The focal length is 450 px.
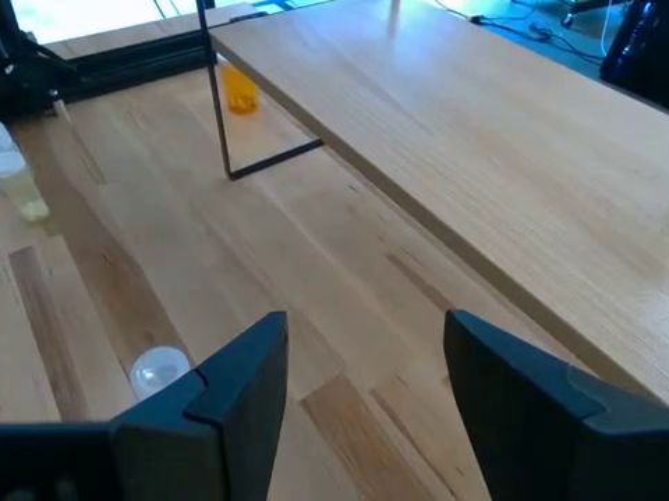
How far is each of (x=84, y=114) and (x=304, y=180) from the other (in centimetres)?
27.8

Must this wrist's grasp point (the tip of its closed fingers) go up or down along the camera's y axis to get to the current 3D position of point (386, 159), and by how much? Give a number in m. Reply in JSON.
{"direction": "up", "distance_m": 0.069}

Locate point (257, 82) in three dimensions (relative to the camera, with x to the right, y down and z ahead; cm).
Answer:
(-5.3, -11.6, 31.2)

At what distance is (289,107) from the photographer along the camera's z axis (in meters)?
0.291

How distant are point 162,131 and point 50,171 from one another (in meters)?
0.120

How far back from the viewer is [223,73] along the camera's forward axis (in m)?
0.537

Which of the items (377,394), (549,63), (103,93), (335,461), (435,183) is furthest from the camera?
(103,93)

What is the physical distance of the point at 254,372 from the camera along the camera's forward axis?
7.3cm

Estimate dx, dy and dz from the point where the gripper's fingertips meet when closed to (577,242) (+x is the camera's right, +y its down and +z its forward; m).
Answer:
(0.102, -0.023, 0.099)

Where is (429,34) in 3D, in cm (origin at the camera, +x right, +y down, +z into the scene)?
(7.5, -17.1, 35.7)

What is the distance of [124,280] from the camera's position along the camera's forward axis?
1.185 feet

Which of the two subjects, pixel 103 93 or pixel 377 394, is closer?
pixel 377 394

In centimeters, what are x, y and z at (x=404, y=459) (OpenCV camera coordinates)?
(4.4, 13.1, 28.1)

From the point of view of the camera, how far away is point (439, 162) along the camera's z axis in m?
0.245

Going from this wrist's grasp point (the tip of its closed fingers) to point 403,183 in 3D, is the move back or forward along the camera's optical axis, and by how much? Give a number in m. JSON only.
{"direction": "forward", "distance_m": 0.123}

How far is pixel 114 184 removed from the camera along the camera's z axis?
440 mm

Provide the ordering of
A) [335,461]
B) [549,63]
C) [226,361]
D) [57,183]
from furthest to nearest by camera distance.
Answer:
[57,183] → [549,63] → [335,461] → [226,361]

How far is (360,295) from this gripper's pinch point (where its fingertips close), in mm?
255

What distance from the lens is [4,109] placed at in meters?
0.489

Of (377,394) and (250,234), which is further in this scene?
(250,234)

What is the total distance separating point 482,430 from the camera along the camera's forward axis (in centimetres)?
8.6

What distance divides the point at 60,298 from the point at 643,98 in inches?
115.41

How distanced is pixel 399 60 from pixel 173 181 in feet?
0.817

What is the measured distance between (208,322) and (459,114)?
228 mm

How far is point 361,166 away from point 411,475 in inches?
7.44

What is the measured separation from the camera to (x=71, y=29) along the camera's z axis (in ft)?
2.095
